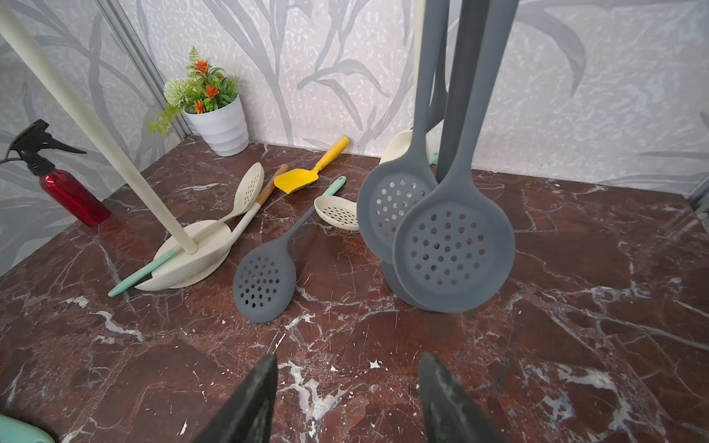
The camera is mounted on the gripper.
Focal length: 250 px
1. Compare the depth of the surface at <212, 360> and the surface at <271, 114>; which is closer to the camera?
the surface at <212, 360>
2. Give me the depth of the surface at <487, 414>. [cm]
25.8 cm
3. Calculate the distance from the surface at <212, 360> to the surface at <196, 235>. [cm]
21.9 cm
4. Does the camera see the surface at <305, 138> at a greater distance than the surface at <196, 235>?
yes
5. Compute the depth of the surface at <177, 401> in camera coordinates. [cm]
29.8 cm
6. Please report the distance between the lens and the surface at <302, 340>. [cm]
32.8 cm
